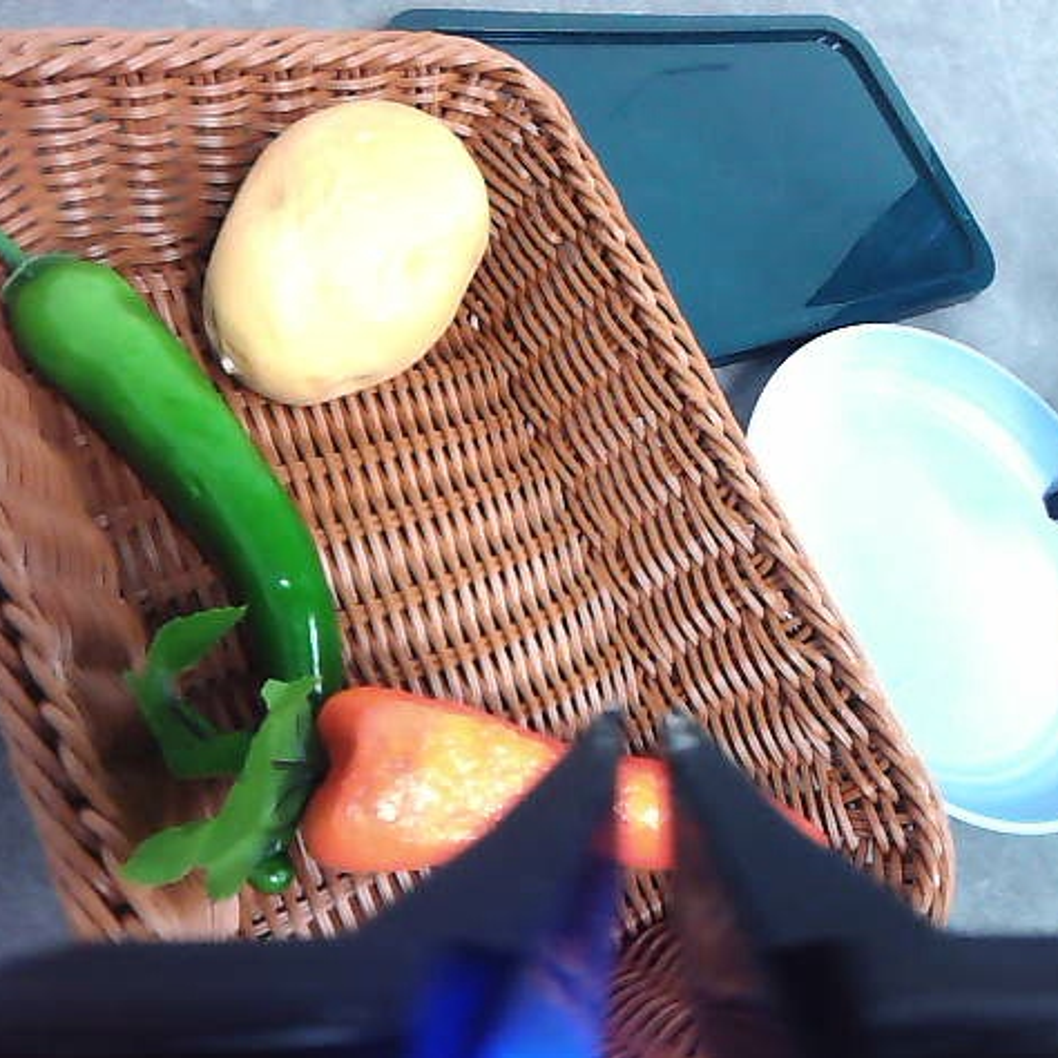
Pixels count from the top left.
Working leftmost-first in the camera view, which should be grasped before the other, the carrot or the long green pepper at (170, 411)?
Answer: the long green pepper
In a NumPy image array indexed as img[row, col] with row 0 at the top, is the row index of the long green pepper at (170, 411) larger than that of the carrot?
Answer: no
